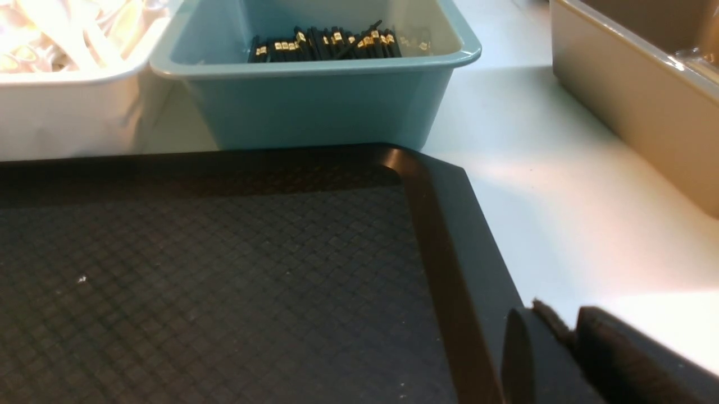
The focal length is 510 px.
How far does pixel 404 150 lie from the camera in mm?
398

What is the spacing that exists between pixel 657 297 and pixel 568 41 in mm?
270

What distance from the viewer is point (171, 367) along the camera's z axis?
0.267 meters

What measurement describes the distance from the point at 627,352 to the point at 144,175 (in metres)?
0.377

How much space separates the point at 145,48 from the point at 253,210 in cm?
14.4

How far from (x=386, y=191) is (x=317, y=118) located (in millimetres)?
77

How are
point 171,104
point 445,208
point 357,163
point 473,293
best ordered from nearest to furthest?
point 473,293 → point 445,208 → point 357,163 → point 171,104

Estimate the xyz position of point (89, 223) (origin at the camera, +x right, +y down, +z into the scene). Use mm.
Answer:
(-196, 8, 358)

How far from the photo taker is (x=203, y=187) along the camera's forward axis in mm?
389

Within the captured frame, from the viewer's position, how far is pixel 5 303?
0.986 feet

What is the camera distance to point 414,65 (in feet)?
1.129

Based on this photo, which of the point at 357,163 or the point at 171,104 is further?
the point at 171,104

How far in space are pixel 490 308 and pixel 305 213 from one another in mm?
156

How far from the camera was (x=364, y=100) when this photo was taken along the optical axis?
0.373 metres

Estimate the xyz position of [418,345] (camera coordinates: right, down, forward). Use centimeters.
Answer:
(2.6, 7.2, 27.5)

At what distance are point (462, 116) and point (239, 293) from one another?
0.912ft

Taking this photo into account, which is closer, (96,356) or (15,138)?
(96,356)

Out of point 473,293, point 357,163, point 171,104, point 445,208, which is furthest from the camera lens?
point 171,104

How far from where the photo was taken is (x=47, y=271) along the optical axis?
1.053ft

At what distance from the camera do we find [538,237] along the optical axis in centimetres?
35.1

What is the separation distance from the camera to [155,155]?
39.9 centimetres

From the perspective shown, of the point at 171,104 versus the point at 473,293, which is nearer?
the point at 473,293

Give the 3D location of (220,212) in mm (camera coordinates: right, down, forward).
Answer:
(-107, 1, 366)
